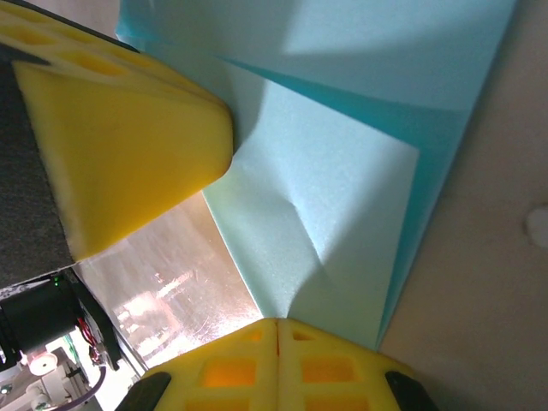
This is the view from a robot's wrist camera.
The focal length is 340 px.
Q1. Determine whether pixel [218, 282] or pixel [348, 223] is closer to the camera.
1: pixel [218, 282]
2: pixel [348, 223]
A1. 2

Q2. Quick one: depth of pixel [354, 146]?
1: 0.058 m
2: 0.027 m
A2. 1

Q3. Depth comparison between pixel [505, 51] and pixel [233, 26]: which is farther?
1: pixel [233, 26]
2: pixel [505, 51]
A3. 1

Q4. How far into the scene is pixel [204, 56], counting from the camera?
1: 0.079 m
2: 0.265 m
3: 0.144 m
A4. 1

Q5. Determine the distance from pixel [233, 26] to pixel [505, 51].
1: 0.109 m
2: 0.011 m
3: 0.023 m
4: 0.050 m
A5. 4

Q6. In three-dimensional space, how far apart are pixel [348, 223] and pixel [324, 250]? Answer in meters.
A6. 0.010 m.

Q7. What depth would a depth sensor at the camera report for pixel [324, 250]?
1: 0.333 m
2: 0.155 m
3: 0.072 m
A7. 3

